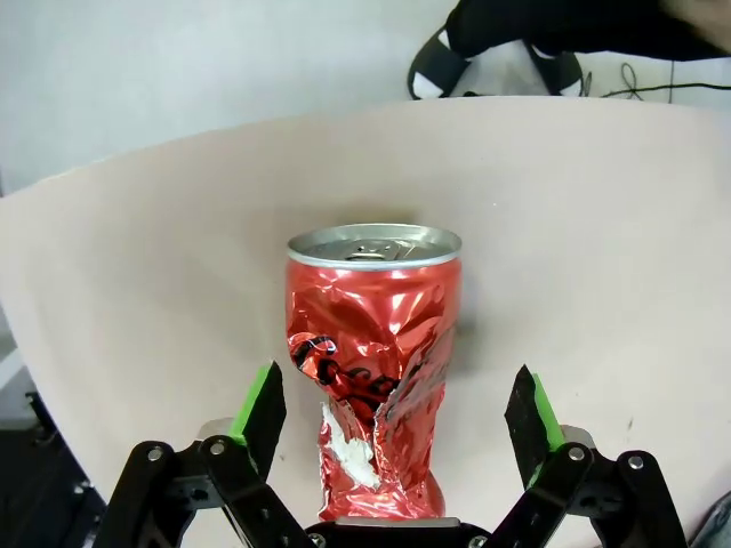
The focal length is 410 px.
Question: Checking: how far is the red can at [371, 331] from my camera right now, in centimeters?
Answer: about 10.8 centimeters

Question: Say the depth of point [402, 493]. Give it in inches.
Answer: about 5.1 inches

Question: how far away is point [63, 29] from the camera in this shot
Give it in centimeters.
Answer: about 77.4 centimeters

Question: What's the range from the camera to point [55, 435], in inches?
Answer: about 42.9 inches

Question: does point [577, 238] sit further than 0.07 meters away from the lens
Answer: yes

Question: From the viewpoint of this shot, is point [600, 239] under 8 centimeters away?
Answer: no

